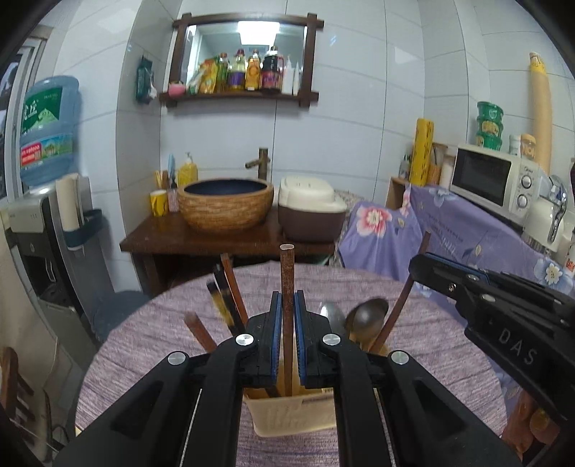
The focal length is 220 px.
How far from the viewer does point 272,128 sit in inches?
38.54

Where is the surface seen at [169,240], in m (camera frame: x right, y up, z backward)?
(-0.413, 0.003, -0.688)

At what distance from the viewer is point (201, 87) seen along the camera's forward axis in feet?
2.50

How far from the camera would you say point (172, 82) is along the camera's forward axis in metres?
0.74

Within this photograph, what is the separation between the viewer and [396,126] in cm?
103.3

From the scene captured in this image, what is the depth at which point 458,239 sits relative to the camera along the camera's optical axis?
2.215ft

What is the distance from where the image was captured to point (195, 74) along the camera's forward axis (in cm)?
74.3

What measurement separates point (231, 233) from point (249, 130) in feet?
1.80

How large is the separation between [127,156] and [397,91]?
4.554 feet

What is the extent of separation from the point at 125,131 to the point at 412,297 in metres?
1.08

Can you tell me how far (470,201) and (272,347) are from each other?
3.352 ft

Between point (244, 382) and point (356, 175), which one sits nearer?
point (244, 382)

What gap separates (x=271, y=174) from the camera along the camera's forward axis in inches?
42.58

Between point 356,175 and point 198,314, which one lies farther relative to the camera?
point 356,175

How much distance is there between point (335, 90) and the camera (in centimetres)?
92.2

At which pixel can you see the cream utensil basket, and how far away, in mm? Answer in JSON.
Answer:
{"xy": [293, 416], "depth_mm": 170}

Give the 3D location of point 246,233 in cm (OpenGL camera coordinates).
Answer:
(-14.8, 2.8, -77.1)

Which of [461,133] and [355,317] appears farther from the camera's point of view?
[461,133]
